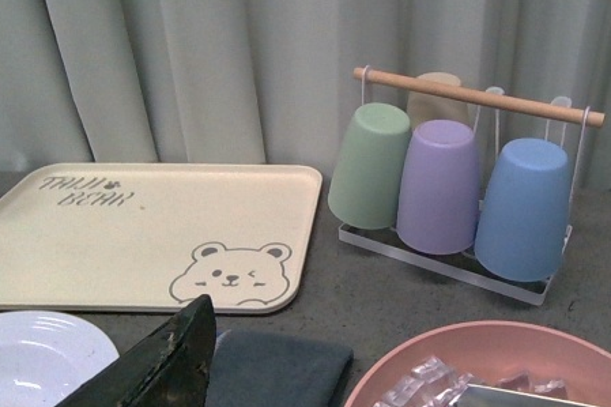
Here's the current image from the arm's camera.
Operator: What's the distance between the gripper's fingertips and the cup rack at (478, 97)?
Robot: 44.1 cm
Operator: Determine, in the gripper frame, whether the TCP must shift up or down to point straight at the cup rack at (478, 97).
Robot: down
